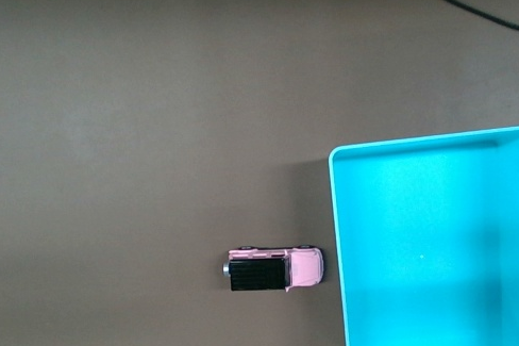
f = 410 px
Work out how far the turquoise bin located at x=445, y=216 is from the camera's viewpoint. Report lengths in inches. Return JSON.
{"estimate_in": 21.9}

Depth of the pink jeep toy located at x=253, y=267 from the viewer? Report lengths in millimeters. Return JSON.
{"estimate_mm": 534}

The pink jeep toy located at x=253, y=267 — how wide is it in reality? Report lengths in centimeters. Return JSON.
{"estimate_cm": 5.3}

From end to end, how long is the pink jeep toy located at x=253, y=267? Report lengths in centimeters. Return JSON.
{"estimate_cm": 13.2}

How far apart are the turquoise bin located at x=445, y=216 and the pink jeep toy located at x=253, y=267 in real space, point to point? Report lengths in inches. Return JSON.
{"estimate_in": 10.5}

